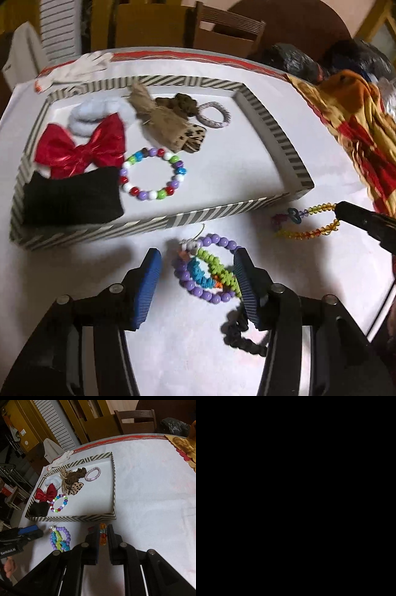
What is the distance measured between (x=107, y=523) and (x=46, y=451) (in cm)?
107.7

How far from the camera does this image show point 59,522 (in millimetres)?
231

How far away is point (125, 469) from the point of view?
10.52 inches

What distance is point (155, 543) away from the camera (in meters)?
0.13

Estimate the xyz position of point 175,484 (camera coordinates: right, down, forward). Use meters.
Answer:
(0.204, -0.039, 0.179)

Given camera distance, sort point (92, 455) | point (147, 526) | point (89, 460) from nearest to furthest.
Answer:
point (147, 526) < point (89, 460) < point (92, 455)

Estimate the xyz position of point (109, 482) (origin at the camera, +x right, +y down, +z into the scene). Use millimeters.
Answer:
(31, -42, 252)

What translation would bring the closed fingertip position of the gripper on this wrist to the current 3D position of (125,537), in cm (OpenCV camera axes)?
(4.6, 3.2, 3.3)

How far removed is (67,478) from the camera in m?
0.29

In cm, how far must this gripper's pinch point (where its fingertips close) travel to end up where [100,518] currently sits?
5.2

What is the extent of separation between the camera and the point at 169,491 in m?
0.18

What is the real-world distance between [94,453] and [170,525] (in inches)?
15.72

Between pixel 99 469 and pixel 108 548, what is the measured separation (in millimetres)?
234

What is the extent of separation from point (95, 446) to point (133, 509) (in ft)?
1.36

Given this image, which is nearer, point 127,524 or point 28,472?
point 127,524

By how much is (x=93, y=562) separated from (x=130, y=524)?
131 mm

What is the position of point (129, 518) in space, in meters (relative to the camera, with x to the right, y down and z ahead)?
(0.065, 0.043, 0.179)

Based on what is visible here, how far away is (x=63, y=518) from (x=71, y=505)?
0.188 ft

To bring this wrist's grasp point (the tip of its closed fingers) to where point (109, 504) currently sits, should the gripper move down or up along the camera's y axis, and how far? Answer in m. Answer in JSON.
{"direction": "up", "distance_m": 0.028}

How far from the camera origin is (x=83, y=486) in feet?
0.92

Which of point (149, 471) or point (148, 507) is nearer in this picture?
point (148, 507)

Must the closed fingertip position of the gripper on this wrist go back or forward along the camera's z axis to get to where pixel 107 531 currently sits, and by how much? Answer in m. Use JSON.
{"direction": "back", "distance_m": 0.024}

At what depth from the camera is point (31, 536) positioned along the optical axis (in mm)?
134

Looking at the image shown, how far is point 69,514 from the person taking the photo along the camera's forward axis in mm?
238

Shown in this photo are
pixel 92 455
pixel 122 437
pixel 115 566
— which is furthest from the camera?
pixel 122 437

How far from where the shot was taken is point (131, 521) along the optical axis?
0.17m

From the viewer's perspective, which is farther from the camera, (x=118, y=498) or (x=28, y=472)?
(x=28, y=472)
